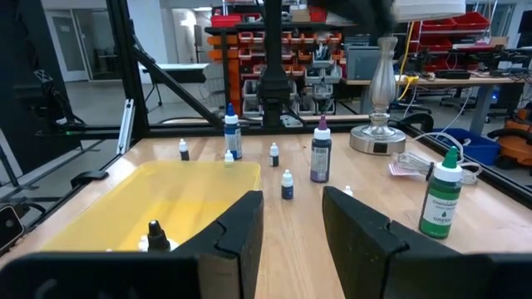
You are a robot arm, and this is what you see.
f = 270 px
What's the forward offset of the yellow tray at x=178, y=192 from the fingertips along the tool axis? 28.7 centimeters in the pointing direction.
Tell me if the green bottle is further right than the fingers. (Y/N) Y.
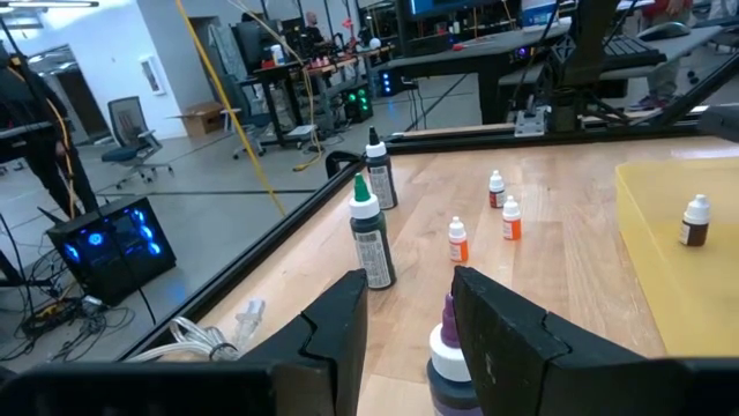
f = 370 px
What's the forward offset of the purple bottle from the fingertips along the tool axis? 7.3 centimeters in the pointing direction.
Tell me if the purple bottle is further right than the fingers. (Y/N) Y.
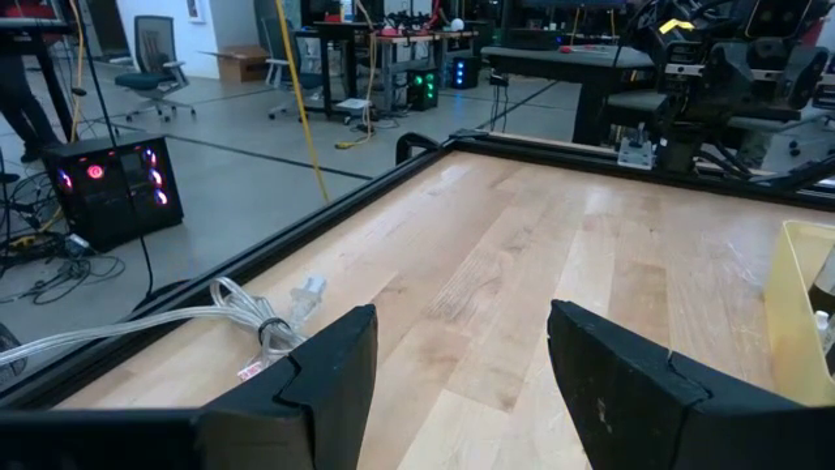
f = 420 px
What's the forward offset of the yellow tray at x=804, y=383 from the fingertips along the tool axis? 11.0 centimeters in the pointing direction.
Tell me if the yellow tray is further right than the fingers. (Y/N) Y.
